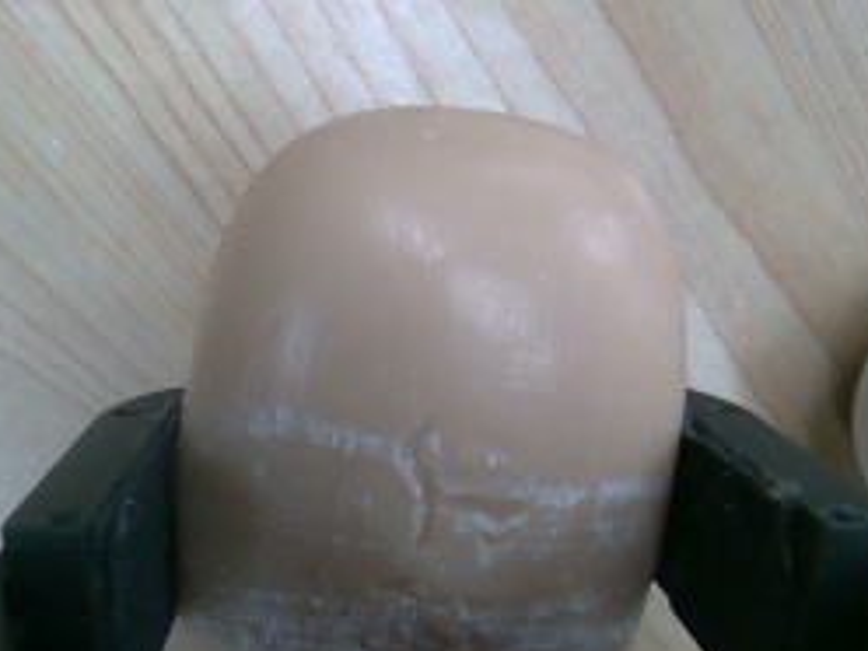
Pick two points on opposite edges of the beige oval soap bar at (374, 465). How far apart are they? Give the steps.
True size ~ 5.3 cm
Edges: (184, 431), (659, 517)
Apparent size = sqrt((659 - 184)**2 + (517 - 431)**2) = 483 px
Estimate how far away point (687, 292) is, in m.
0.13
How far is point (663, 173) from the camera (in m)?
0.12
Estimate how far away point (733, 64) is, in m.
0.12
